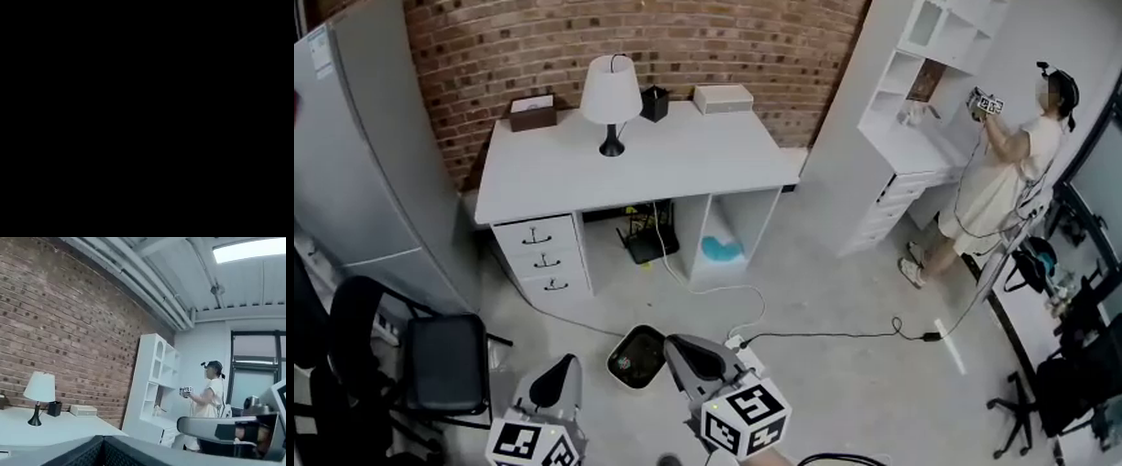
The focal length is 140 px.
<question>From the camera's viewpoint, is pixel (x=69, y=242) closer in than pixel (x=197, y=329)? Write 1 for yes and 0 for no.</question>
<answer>1</answer>
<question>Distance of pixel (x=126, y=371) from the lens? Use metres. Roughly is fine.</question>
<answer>1.9 metres</answer>
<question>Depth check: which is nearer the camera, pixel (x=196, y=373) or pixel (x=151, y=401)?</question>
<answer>Pixel (x=151, y=401)</answer>
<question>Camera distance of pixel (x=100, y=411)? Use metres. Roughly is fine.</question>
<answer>1.5 metres</answer>
